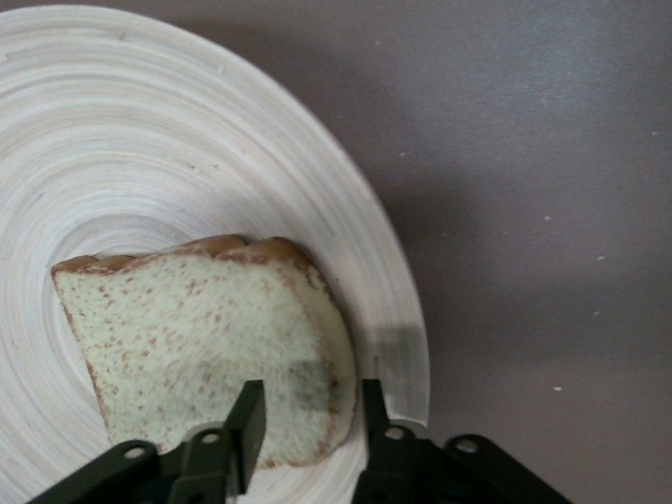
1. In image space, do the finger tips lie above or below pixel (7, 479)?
Above
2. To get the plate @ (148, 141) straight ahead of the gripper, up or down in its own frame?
Up
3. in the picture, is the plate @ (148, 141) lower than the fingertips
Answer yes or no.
No
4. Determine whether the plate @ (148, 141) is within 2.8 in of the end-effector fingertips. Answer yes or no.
No
